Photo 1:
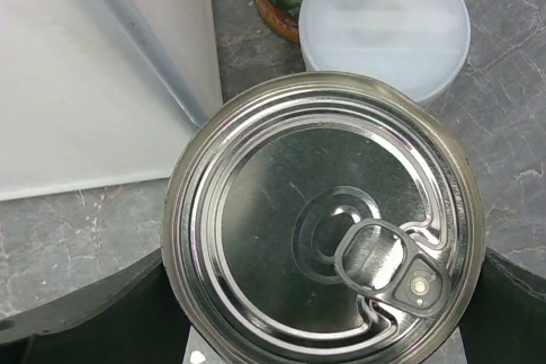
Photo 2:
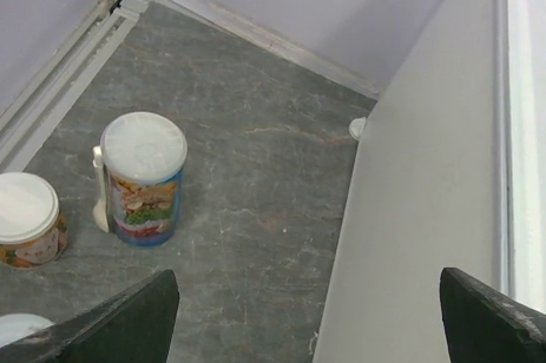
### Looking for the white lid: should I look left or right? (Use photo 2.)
Left.

